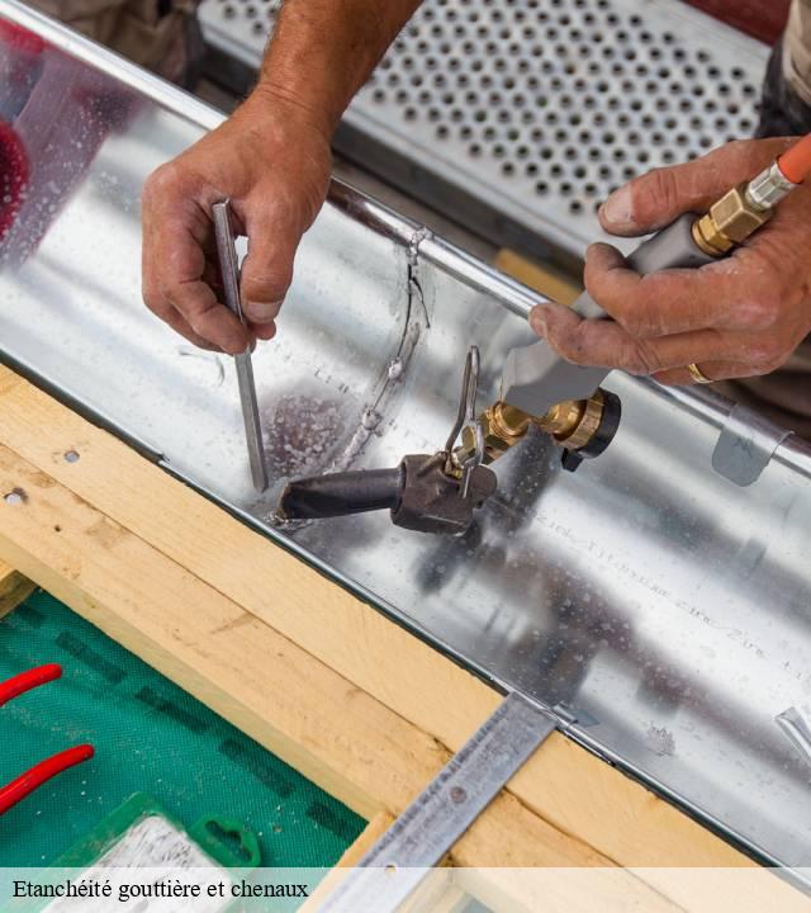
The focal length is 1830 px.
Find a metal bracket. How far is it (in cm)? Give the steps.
Position in the image: (444, 809)
Edge pixels: (350, 911), (540, 708)
Size in the image = sqrt((540 - 350)^2 + (911 - 708)^2) = 278 px
Real size: about 15.3 cm
Depth = focal length * real size / size in the image = 1830 * 15.3 / 278 = 100.7 cm
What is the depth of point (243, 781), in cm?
109.7
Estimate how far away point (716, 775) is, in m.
1.196
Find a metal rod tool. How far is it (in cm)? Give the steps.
Position in the image: (246, 355)
Edge pixels: (221, 203), (261, 490)
Size in the image = sqrt((261 - 221)^2 + (490 - 203)^2) = 290 px
Real size: about 19.2 cm
Depth = focal length * real size / size in the image = 1830 * 19.2 / 290 = 121.2 cm
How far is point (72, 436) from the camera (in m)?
1.143
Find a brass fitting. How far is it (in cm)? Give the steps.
Position in the image: (729, 222)
Edge pixels: (698, 245), (754, 203)
Size in the image = sqrt((754 - 698)^2 + (245 - 203)^2) = 70 px
Real size: about 3.7 cm
Depth = focal length * real size / size in the image = 1830 * 3.7 / 70 = 96.7 cm
